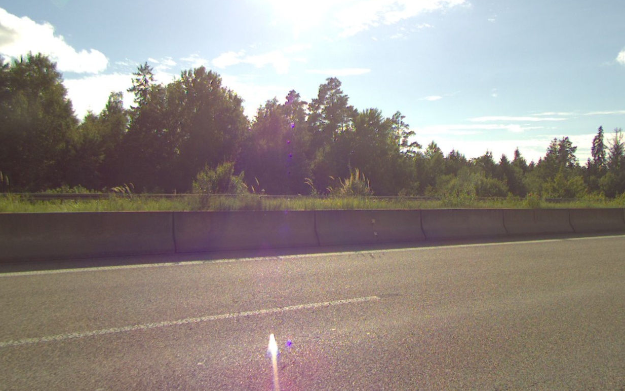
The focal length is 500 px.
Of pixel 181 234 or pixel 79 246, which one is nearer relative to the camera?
pixel 79 246

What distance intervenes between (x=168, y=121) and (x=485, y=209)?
52.4 metres

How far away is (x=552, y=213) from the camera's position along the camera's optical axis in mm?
17531

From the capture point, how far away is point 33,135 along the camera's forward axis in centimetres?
4560

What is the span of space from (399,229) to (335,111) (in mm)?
65246

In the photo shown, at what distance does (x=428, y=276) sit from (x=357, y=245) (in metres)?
3.61

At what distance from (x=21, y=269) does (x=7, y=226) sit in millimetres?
1456

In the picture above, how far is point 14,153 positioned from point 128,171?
36.9 feet

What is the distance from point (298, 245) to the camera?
36.5 ft

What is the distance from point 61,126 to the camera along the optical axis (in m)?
48.8

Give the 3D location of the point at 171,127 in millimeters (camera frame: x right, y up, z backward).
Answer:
(-17957, 8375, -62515)

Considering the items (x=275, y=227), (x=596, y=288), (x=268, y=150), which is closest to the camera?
(x=596, y=288)

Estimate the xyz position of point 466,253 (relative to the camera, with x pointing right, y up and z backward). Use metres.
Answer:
(3.27, -1.18, -10.83)

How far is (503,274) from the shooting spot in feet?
27.2

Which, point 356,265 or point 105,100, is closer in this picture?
point 356,265

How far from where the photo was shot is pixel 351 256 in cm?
981

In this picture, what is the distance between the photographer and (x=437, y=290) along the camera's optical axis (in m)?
7.11

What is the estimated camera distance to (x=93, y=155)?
51062 millimetres

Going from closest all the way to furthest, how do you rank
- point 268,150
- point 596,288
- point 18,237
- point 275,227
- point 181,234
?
point 596,288
point 18,237
point 181,234
point 275,227
point 268,150

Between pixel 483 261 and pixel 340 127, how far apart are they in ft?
213

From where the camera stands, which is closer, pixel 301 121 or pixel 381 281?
pixel 381 281

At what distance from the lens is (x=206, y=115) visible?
5917cm

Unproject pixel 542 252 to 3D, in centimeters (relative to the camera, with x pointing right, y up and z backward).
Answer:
(503, -119, -1122)
